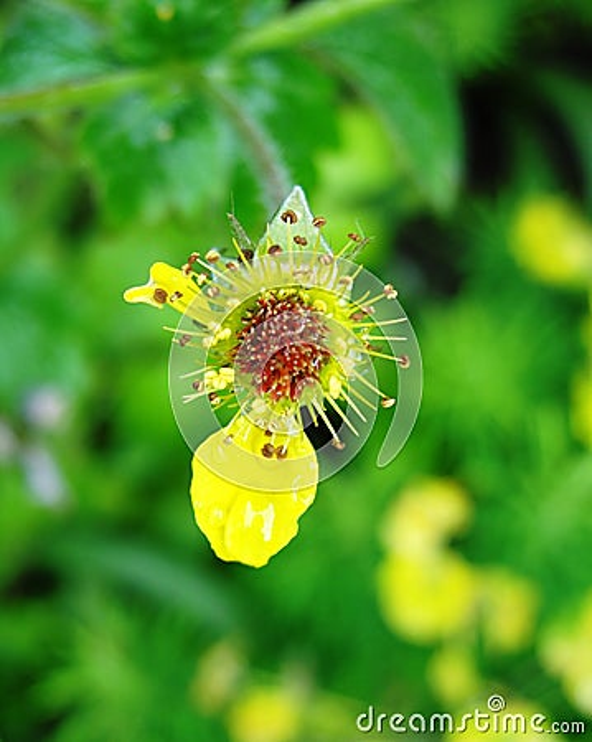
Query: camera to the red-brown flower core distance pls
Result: 7.1 cm.
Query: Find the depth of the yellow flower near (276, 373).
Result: 7.1 cm.
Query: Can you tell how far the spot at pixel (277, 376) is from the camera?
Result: 7.1 cm.
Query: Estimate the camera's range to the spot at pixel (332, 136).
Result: 9.1 cm.
